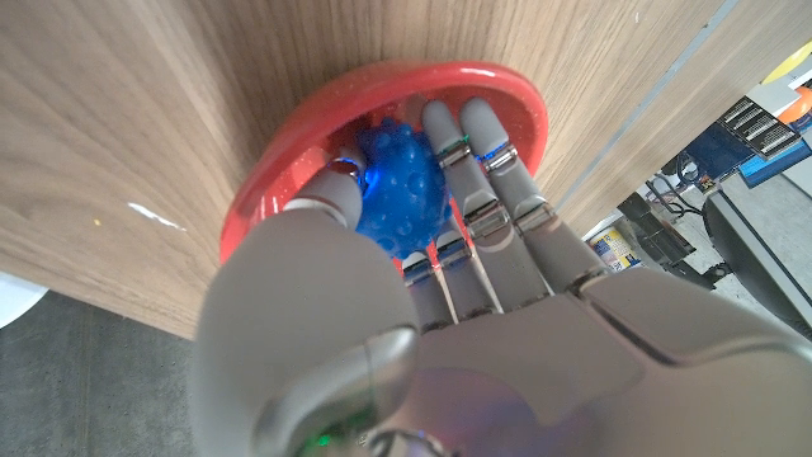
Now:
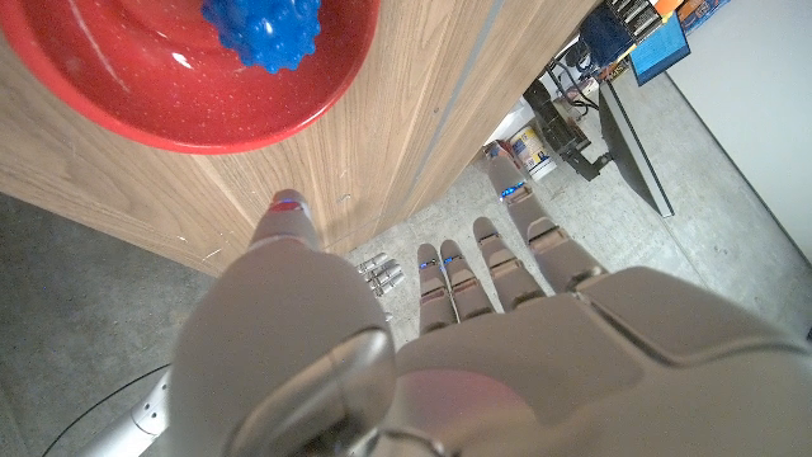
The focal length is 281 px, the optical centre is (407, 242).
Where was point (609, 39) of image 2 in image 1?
[720, 151]
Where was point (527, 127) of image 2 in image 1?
[609, 228]
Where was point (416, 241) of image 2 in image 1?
hidden
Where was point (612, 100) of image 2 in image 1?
[729, 211]
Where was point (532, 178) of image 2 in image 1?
hidden
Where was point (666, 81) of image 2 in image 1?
[782, 181]
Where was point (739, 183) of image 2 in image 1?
out of view
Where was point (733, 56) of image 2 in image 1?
out of view
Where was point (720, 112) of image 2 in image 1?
out of view
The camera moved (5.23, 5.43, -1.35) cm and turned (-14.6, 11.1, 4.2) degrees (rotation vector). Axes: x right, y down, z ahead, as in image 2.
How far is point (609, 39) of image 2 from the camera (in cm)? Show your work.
Match in image 1: (720, 151)
Lens distortion: small, but non-square pixels can throw off triangulation
Depth by eye ≈ 61.7 cm
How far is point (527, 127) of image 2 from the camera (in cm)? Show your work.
Match in image 1: (609, 228)
Lens distortion: small, but non-square pixels can throw off triangulation
Depth by eye ≈ 124.3 cm
